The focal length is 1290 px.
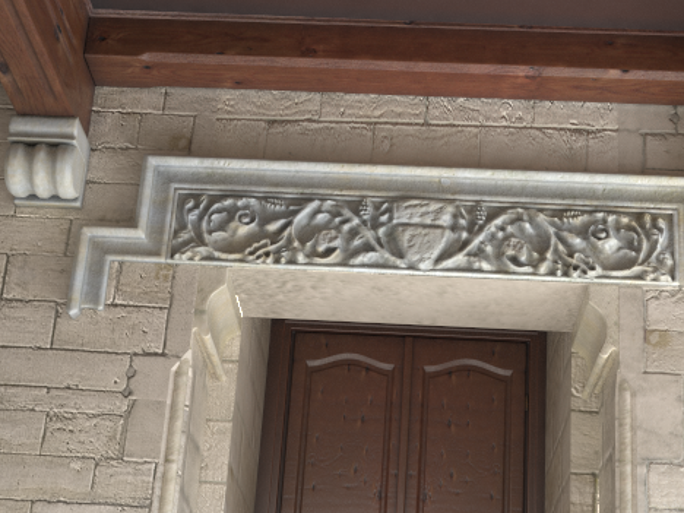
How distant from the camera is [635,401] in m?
3.74

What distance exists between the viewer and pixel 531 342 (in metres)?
5.08

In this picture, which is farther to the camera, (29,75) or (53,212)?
(53,212)

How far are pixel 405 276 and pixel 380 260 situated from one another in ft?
0.30

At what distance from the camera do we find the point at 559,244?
3925 mm

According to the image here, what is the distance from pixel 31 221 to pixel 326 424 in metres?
1.50

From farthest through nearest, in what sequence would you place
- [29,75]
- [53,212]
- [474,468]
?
1. [474,468]
2. [53,212]
3. [29,75]

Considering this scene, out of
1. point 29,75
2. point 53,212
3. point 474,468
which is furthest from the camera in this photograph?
point 474,468

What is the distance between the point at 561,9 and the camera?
3990 mm

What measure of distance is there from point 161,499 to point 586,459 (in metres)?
1.36

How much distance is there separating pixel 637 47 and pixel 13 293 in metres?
2.05

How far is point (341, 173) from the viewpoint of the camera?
160 inches

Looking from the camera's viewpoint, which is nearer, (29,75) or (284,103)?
(29,75)

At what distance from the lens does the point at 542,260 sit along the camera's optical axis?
391cm

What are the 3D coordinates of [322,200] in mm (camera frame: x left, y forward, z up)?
(61, 4035, 170)

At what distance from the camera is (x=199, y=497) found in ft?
13.3

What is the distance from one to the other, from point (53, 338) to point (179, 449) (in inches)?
20.6

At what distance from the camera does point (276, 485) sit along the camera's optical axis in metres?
4.87

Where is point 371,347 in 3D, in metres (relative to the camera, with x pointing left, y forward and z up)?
(-0.12, 5.12, -0.36)

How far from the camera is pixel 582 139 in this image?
13.5 ft

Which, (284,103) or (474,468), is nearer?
(284,103)

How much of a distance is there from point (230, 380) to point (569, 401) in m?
1.11

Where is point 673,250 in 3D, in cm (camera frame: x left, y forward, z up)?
(-100, 393, 2)
